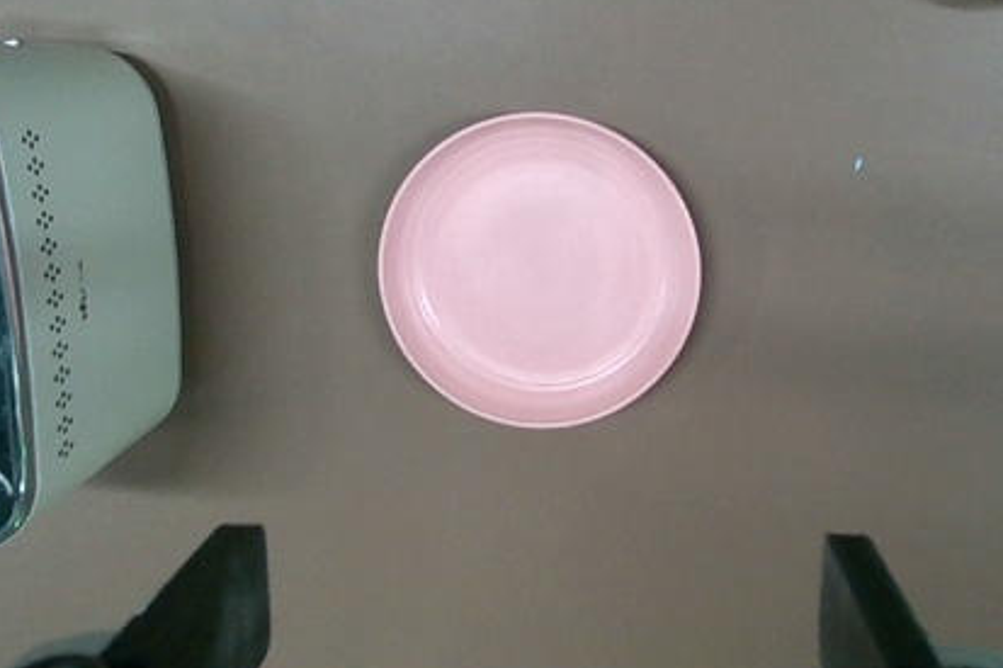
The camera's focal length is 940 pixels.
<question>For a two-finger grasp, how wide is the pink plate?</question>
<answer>roughly 20.2 cm</answer>
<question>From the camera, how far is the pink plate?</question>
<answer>roughly 59.9 cm</answer>
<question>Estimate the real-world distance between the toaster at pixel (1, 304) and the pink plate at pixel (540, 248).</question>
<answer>roughly 29.2 cm</answer>
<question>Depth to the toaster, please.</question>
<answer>roughly 44.0 cm</answer>
